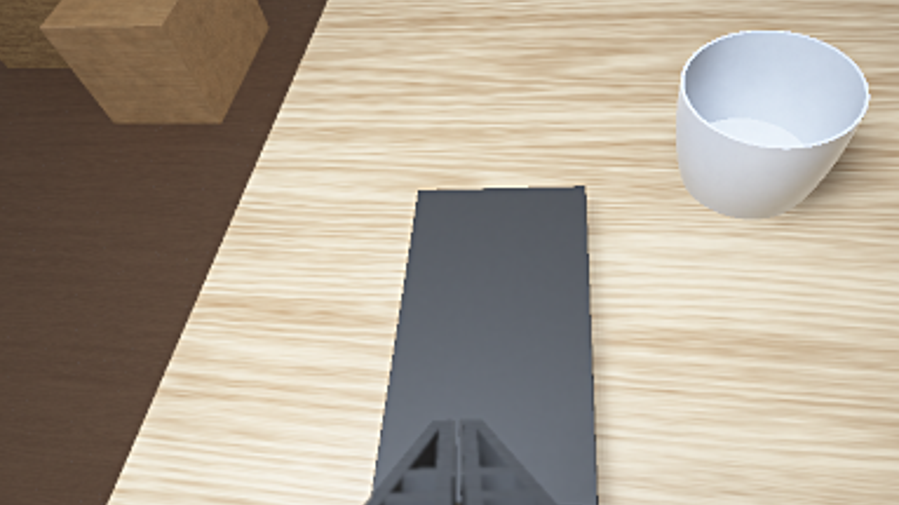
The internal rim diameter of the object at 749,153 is 10.5 cm.
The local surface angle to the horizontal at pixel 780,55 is 88°.
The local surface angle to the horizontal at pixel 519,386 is 0°.
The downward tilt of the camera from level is 54°.
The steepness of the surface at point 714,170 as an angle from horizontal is 84°.
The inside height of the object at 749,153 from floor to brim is 7.0 cm.
